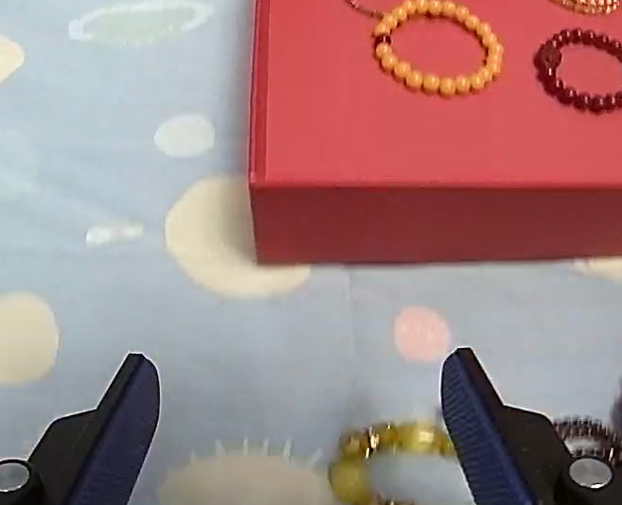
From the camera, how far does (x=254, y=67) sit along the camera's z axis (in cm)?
18.2

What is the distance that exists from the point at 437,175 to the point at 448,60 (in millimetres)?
71

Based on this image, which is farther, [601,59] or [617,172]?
[601,59]

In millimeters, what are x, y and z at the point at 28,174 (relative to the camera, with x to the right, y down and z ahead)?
(-114, -30, 214)

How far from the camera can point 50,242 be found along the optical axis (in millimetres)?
200

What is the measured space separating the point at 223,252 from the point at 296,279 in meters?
0.027

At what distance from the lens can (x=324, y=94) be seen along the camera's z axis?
0.790ft

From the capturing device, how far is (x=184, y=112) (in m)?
0.234

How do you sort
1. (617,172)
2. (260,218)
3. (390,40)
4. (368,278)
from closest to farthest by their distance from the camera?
(260,218) < (368,278) < (617,172) < (390,40)

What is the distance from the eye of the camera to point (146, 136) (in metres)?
0.226

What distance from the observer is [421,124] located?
0.771 ft

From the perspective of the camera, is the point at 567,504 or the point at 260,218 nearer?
the point at 567,504

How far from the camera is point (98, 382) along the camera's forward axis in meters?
0.176

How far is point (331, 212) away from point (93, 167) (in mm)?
106

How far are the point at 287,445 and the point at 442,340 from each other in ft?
0.201

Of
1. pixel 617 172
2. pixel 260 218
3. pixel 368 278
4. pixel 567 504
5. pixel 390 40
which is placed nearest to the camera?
pixel 567 504

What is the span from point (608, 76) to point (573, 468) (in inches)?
9.70

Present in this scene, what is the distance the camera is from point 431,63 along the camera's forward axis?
25.5cm

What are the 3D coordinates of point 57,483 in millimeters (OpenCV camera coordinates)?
(-37, 35, 77)

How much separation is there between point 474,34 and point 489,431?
229mm

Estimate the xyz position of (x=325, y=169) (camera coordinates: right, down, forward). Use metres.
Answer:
(0.005, -0.031, 0.221)

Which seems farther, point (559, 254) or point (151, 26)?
point (151, 26)

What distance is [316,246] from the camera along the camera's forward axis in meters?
0.188
